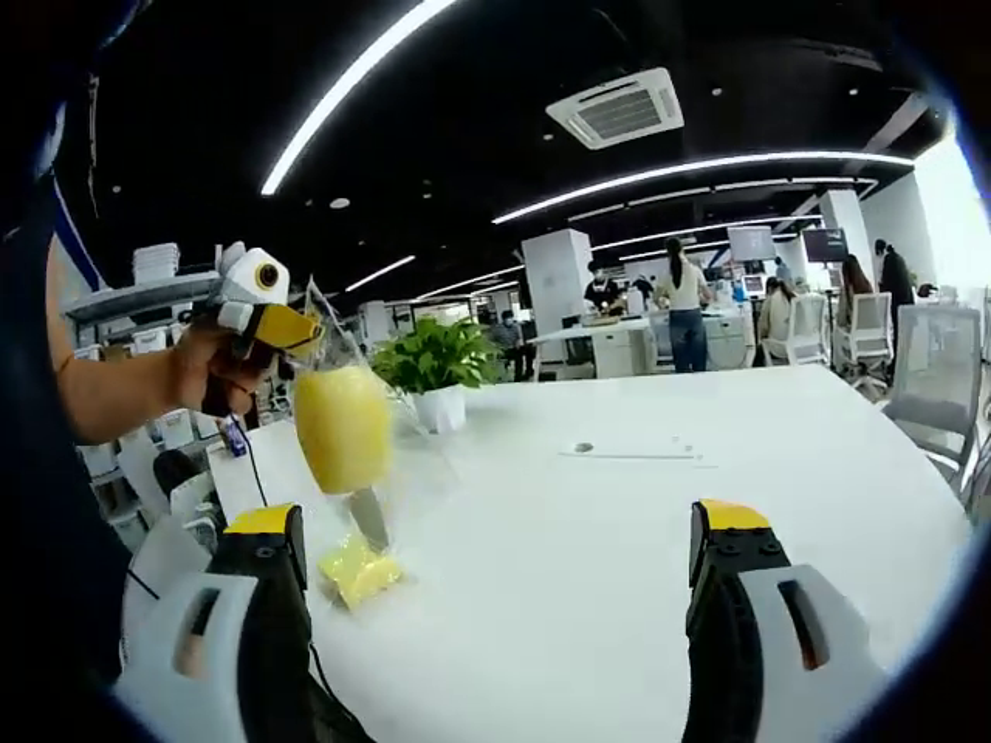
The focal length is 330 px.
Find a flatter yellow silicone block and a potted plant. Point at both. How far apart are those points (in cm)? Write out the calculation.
Flatter yellow silicone block: pixel (360, 571), depth ≈ 30.0 cm
Potted plant: pixel (442, 359), depth ≈ 87.8 cm
Offset across the image ≈ 25.7 cm
Depth offset = 87.8 - 30.0 = 57.8 cm
Straight-line distance = √(offset across the image² + depth offset²) = √(25.7² + 57.8²) = 63.3 cm
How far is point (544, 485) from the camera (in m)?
0.539
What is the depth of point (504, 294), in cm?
595.1
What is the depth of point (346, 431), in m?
0.140
